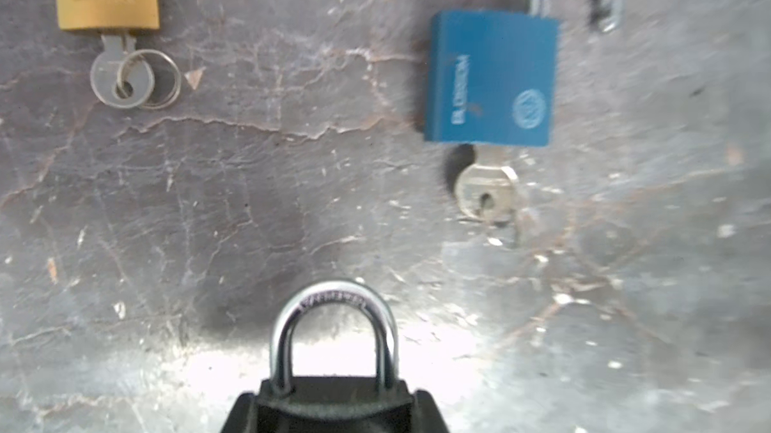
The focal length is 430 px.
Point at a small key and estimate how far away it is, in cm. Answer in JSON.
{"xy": [488, 179], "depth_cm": 13.0}
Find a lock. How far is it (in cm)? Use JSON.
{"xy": [492, 49], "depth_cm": 11.9}
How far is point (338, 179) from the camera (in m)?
0.13
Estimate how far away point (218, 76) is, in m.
0.12
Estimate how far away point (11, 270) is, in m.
0.12
